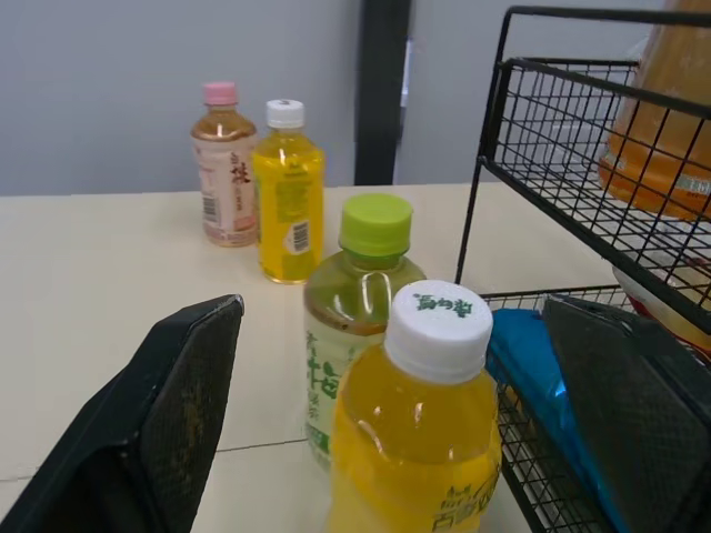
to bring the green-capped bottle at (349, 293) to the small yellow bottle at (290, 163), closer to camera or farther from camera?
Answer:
farther
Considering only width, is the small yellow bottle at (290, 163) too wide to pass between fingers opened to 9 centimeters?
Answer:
no
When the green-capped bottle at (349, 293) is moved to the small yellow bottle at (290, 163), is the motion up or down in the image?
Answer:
up
